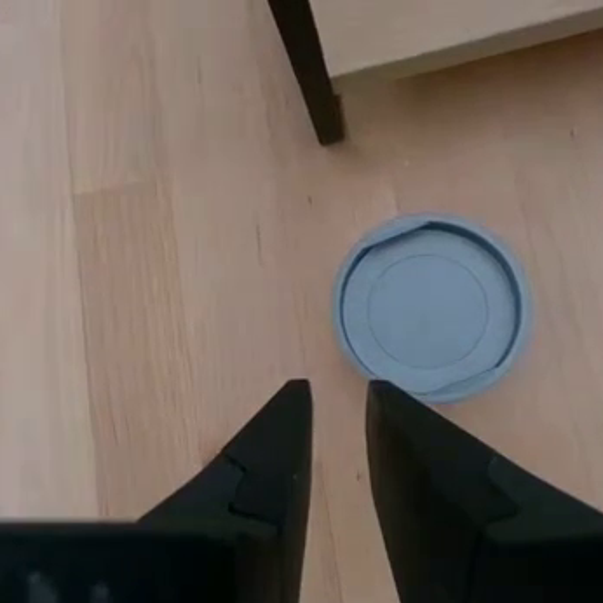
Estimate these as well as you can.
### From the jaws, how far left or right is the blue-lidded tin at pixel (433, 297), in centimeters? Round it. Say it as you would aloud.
right: four centimetres

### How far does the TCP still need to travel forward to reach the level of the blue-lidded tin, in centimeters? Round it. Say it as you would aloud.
eight centimetres

